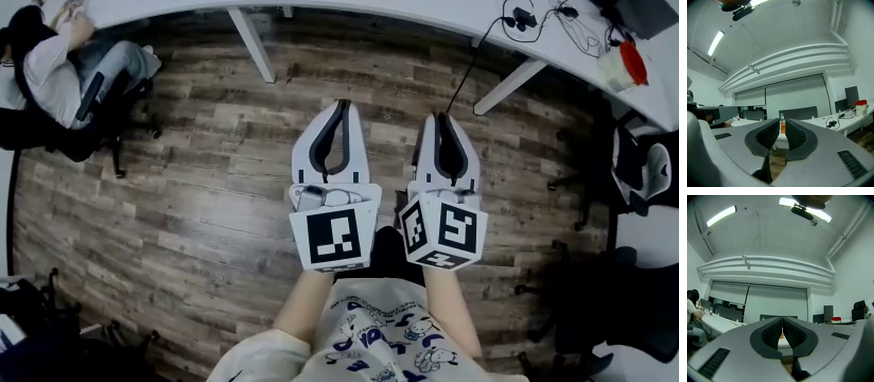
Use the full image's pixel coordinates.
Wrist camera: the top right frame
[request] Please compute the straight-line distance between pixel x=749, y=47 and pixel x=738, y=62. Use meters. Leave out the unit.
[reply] 1.156
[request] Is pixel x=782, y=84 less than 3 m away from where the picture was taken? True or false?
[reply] true
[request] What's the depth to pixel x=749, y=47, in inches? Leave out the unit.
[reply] 67.1
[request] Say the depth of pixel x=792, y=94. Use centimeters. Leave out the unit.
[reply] 148.8
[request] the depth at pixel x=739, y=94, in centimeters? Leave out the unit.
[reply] 232.6
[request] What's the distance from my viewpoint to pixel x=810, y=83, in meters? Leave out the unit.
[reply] 1.375
